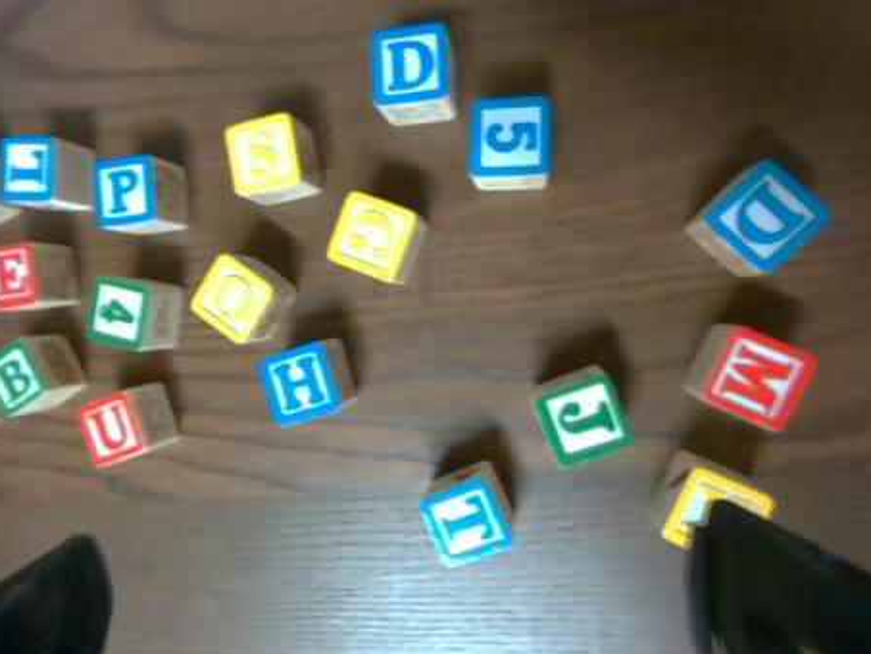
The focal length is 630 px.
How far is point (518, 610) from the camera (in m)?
0.282
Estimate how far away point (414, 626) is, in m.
0.293
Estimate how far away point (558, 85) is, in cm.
26.4
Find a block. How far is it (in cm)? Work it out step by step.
Pixel: (748, 374)
Edges: (732, 414), (766, 337)
Apparent size = sqrt((766 - 732)^2 + (414 - 337)^2) = 84 px
Real size ≈ 3.0 cm
Depth = focal length * real size / apparent size = 630 * 3.0 / 84 = 22.5 cm
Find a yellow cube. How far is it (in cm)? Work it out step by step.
Pixel: (381, 229)
Edges: (337, 223), (418, 253)
Apparent size = sqrt((418 - 337)^2 + (253 - 223)^2) = 86 px
Real size ≈ 3.6 cm
Depth = focal length * real size / apparent size = 630 * 3.6 / 86 = 26.4 cm
